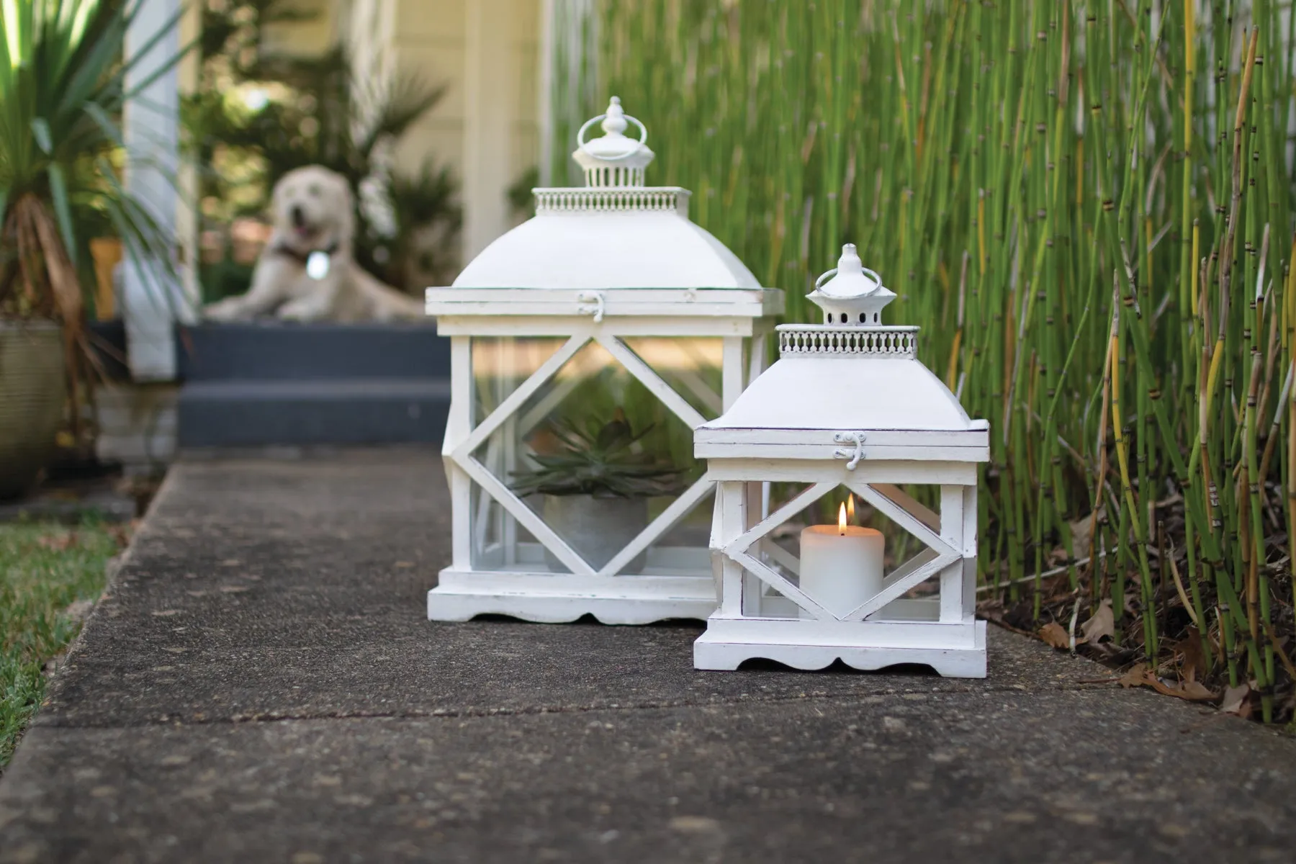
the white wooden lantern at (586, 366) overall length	0.5 metres
